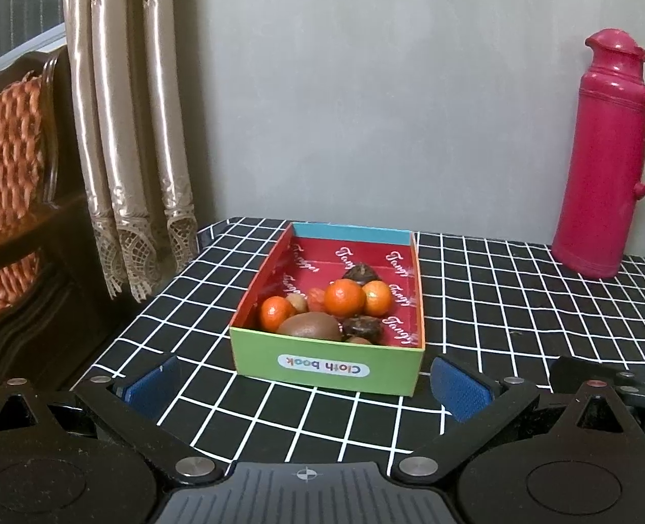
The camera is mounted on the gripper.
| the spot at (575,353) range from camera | 0.358 m |
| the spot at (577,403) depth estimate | 0.072 m |
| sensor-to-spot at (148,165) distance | 0.637 m |
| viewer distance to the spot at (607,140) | 0.418 m |
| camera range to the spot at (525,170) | 0.585 m |
